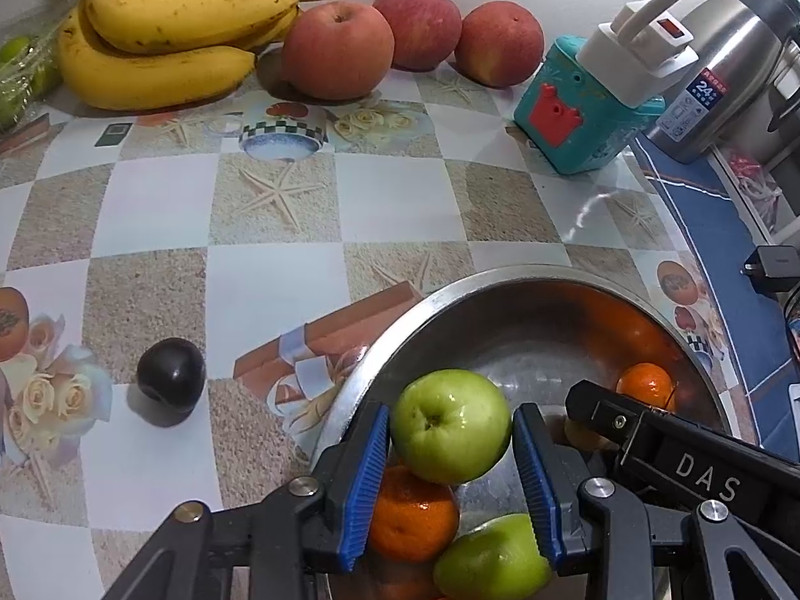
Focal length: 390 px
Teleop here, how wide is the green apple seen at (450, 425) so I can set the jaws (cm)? Approximately 3.7 cm.
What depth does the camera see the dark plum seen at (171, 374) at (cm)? About 11.6 cm.
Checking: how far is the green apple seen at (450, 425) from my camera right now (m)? That's 0.109 m.
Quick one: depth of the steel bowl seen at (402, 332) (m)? 0.143 m, roughly.
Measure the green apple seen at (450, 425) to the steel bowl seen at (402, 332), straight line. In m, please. I'd say 0.045 m.
